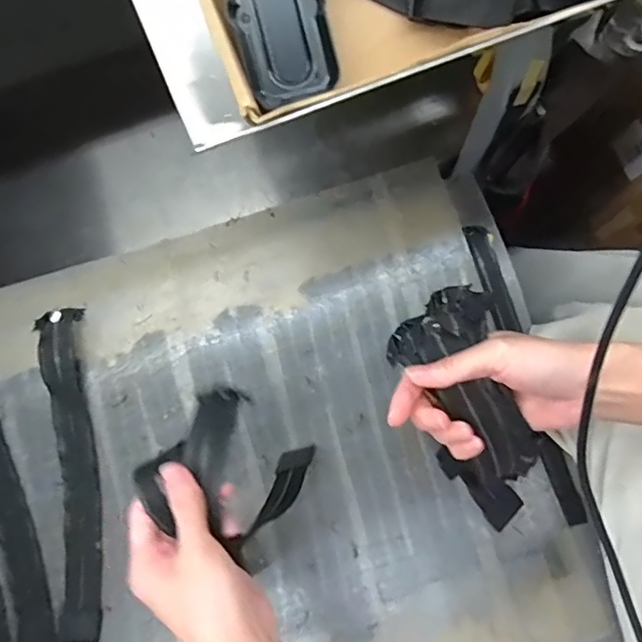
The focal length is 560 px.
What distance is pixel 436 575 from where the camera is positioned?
53.1 centimetres

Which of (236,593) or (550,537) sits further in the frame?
(550,537)

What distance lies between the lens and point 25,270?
834 mm

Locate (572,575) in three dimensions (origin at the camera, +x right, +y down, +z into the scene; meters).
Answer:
(0.224, 0.222, 0.515)

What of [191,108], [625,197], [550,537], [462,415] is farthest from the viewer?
[625,197]

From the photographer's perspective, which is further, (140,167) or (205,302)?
(140,167)

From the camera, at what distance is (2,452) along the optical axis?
1.874 ft

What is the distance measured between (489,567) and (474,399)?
23.8 cm

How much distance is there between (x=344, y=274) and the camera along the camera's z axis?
548 mm

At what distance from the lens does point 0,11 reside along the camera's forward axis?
118.3cm

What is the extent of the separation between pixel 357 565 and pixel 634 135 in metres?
0.608

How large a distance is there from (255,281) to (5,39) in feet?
3.504

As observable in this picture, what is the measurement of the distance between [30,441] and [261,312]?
24.3 centimetres

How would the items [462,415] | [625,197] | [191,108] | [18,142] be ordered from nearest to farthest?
[191,108] → [462,415] → [625,197] → [18,142]

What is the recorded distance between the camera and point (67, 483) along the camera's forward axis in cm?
57.0

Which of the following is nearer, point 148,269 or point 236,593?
point 236,593

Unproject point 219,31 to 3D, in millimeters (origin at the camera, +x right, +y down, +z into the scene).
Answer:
(-46, -131, 244)

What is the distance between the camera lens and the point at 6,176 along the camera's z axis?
2.741 ft

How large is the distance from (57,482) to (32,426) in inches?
2.23

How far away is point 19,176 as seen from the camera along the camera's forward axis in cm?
83.3

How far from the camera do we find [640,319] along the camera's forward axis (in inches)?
18.66

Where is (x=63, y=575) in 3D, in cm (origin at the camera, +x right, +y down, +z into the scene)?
(-23.2, 22.7, 57.3)

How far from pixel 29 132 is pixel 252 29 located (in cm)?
64.0
